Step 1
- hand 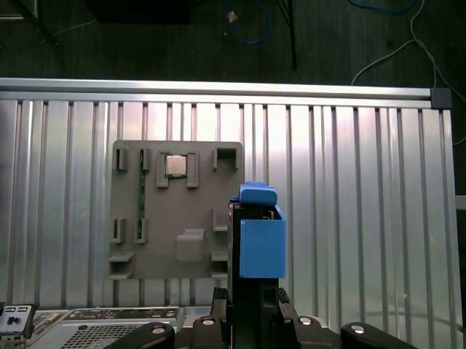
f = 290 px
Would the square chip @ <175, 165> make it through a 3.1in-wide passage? yes
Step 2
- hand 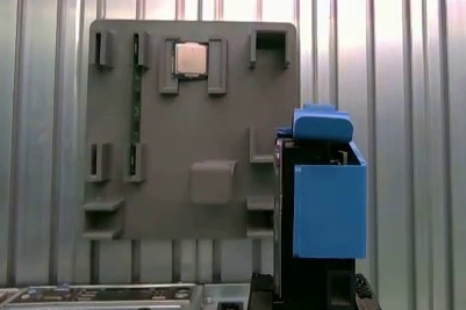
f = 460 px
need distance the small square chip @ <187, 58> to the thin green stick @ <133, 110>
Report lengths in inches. 2.9in
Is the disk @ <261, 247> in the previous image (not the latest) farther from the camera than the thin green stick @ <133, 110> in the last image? no
